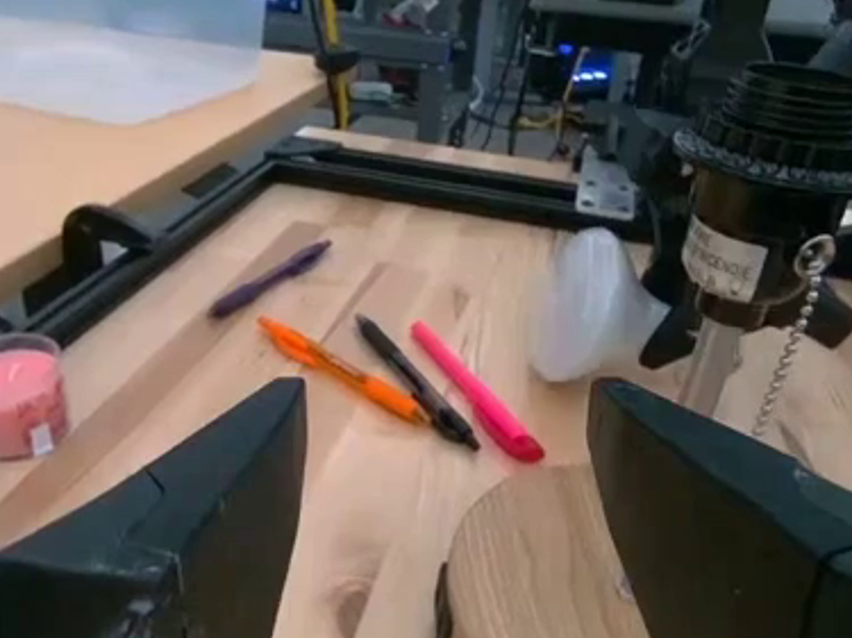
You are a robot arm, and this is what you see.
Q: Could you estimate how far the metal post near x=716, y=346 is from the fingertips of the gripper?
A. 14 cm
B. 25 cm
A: A.
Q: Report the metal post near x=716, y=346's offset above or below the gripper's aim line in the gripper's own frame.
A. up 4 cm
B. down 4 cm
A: B.
